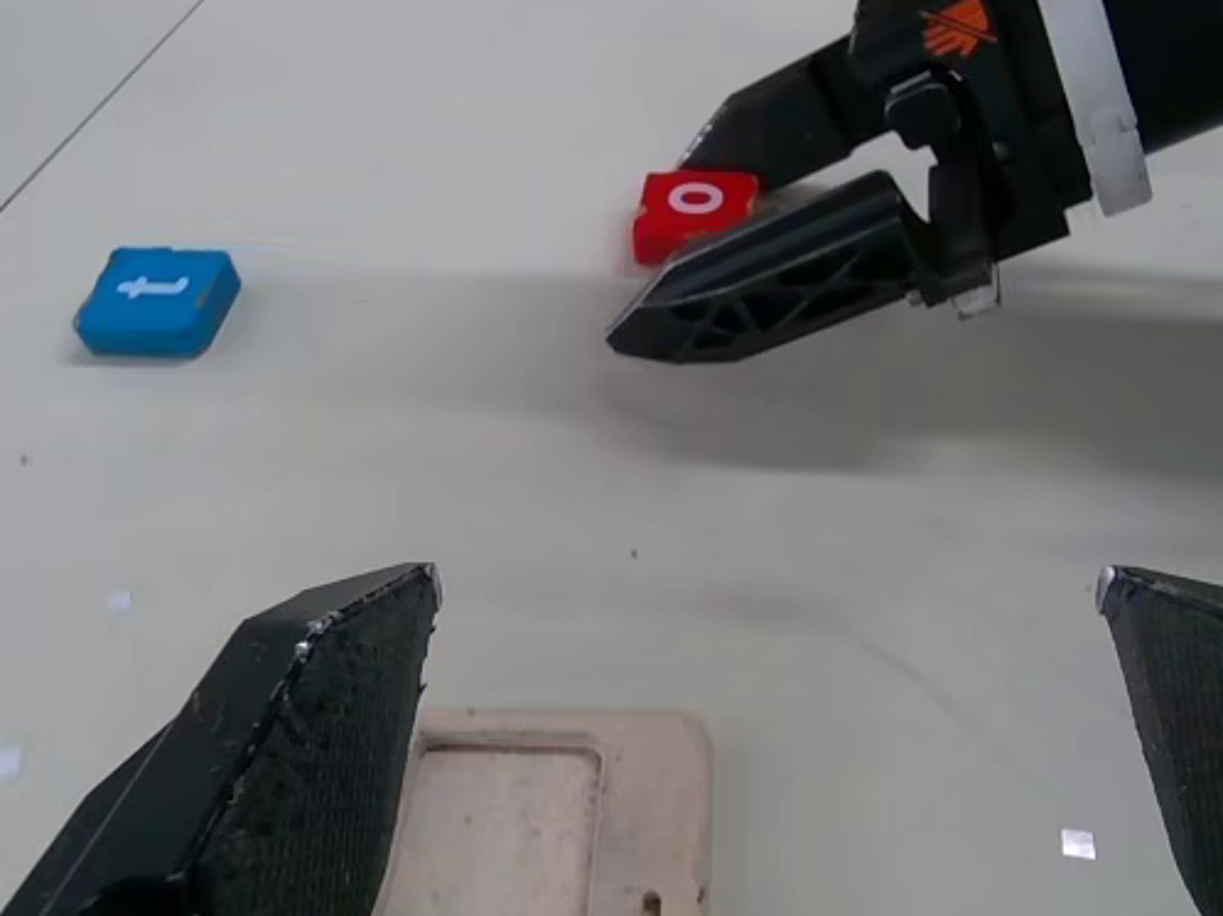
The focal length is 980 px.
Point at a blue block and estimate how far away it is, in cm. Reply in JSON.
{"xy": [160, 303], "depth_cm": 23.8}
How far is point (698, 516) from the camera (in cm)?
20.3
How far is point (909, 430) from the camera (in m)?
0.215
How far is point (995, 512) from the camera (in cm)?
20.2
